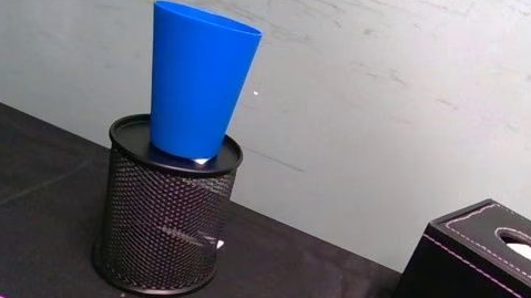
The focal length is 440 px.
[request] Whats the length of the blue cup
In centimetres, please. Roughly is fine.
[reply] ~9cm
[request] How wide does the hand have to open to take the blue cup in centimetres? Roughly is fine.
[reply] ~5cm
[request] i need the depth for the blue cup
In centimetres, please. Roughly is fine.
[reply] ~24cm
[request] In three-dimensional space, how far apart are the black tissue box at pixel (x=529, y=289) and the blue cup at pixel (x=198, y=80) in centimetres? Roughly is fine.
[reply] ~23cm
